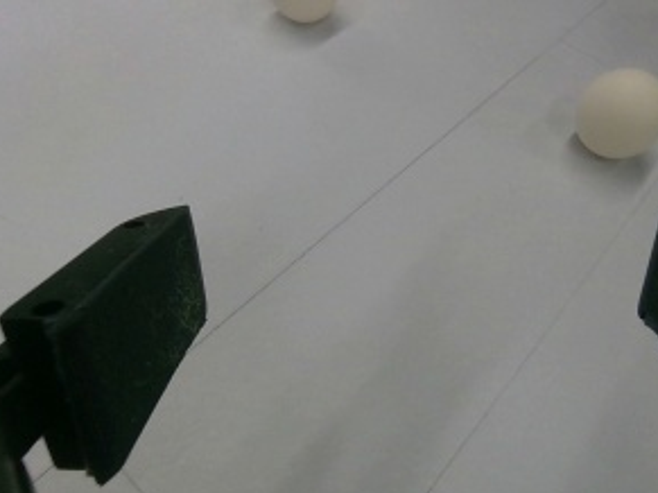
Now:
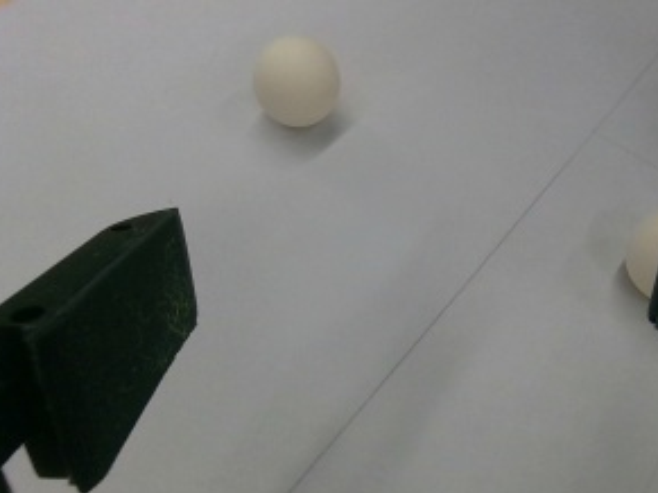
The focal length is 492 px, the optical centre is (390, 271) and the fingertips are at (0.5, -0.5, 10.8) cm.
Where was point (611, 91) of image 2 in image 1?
[578, 11]
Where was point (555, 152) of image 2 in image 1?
[524, 53]
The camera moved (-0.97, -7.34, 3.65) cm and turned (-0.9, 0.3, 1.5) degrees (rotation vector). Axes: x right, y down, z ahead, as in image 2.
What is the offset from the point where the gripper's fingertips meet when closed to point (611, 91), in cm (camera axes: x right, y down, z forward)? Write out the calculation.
Same point in image 1: (578, 11)
Lens distortion: small
Without the rotation = (578, 11) rotated by (0.9, -0.3, -1.5) degrees = (570, -3)
Shift in y = -3 - 91 = -94 px
Pixels from centre = -3 - 271 = -274 px
Depth = (focal length * move down - pixels from centre * move ahead) / shift = (492 * (-7.34) - (-274) * 3.65) / (-94) = (-3611.28 - (-1000.1)) / (-94) = -2611.18 / (-94) = 27.8 cm
Right of the camera = (x - centre x) * depth / focal length = (611 - 390) * 27.8 / 492 = 12.5 cm
Down from the camera = (y - centre y) * depth / focal length = (91 - 271) * 27.8 / 492 = -10.2 cm
Offset = (right, down, depth) - fingertips = (12.5, -10.2, 27.8) - (0.5, -0.5, 10.8) = (12.0, -9.7, 17.0) cm
Between the fingers? no
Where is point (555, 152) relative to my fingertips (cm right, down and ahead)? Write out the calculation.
Same point in image 1: (524, 53)
Lens distortion: small
Without the rotation = (524, 53) rotated by (0.9, -0.3, -1.5) degrees = (516, 41)
Shift in y = 41 - 152 = -111 px
Pixels from centre = 41 - 271 = -230 px
Depth = (focal length * move down - pixels from centre * move ahead) / shift = (492 * (-7.34) - (-230) * 3.65) / (-111) = (-3611.28 - (-839.5)) / (-111) = -2771.78 / (-111) = 25.0 cm
Right of the camera = (x - centre x) * depth / focal length = (555 - 390) * 25.0 / 492 = 8.4 cm
Down from the camera = (y - centre y) * depth / focal length = (152 - 271) * 25.0 / 492 = -6.0 cm
Offset = (right, down, depth) - fingertips = (8.4, -6.0, 25.0) - (0.5, -0.5, 10.8) = (7.9, -5.5, 14.2) cm
Between the fingers? no
